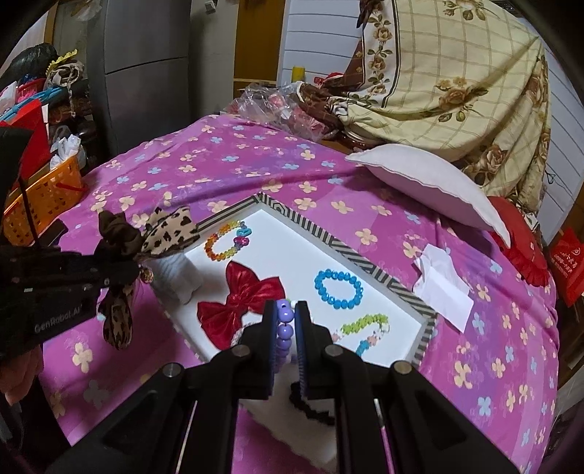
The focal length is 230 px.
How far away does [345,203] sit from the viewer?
431 mm

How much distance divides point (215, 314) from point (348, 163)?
0.522m

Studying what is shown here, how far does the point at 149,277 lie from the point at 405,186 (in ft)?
1.543

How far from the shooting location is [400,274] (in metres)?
0.319

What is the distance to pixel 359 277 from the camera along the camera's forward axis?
0.982 feet

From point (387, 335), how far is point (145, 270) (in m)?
0.279

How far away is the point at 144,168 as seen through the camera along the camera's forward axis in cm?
48.1

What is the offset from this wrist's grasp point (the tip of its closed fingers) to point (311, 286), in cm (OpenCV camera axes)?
(3.8, 1.2, 15.9)

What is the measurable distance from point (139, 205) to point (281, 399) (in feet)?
1.310

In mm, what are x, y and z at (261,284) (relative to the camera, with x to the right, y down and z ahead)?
(-24, 41, 259)

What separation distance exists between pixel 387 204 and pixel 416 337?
1.011ft

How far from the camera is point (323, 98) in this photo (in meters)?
0.754

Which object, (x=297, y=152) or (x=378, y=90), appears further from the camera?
(x=378, y=90)

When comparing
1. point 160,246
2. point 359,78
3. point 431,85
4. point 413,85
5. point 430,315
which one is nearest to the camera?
point 160,246

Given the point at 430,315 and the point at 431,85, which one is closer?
the point at 430,315

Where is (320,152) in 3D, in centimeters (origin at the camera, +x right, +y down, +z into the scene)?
(11.1, -27.8, 59.5)

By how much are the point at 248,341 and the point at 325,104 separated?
35.33 inches

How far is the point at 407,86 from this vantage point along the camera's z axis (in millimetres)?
598

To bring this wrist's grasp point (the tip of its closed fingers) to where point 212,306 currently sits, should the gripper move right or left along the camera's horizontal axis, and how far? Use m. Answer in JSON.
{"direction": "left", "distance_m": 0.075}

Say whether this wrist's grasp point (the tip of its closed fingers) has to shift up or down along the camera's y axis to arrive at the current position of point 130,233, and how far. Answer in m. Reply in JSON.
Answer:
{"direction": "up", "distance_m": 0.050}

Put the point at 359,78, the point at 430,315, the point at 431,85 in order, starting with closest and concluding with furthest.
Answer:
the point at 430,315 → the point at 431,85 → the point at 359,78

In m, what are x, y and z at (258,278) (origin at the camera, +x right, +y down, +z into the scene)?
(-0.029, 0.035, 0.270)

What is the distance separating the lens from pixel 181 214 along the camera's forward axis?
165 mm

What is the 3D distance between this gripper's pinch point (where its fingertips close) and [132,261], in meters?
0.126

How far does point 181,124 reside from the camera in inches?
46.97

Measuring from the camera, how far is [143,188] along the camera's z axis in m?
0.418

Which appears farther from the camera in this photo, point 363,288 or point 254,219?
point 254,219
